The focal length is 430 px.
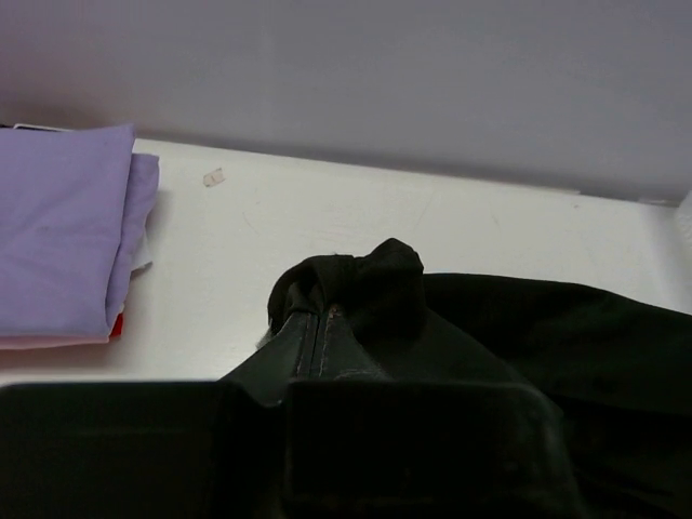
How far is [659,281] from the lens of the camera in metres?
0.560

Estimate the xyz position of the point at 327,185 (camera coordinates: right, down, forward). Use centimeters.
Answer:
(-1.4, -10.4, 56.5)

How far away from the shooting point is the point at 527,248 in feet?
1.832

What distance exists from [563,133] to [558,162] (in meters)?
0.056

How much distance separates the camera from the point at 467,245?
21.55 inches

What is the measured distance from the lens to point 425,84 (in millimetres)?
485

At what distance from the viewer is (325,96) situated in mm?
506

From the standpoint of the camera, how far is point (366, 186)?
0.572 metres

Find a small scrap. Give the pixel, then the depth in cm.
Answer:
(214, 177), 54.9 cm

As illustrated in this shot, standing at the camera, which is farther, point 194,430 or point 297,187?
point 297,187

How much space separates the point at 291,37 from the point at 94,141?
0.751 feet

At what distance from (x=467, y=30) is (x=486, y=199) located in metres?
0.231

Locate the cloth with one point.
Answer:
[357, 275]

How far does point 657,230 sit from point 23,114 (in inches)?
34.66

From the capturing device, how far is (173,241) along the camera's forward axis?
499 millimetres

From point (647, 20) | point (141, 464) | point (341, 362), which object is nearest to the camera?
point (141, 464)

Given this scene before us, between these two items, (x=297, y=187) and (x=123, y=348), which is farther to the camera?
(x=297, y=187)

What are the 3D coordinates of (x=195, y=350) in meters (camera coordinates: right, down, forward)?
(-0.149, 0.091, 0.443)

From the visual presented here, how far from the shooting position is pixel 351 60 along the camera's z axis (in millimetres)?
460
